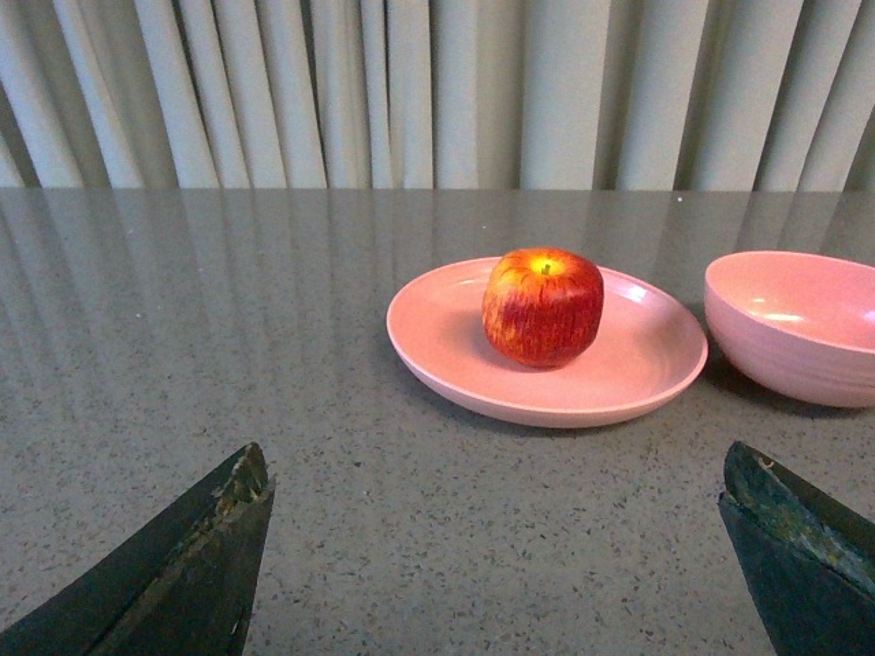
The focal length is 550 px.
From the fingertips, the distance to the bowl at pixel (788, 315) comes to 36 cm.
To be level with the plate at pixel (645, 356), the gripper must still advance 21 cm.
The forward offset of the apple from the gripper's fingertips along the gripper's pointing direction is 19 cm.
Laterally, the plate at pixel (645, 356) lies away from the gripper tips by 12 cm right.
For alignment with the apple, the direction of travel is right.
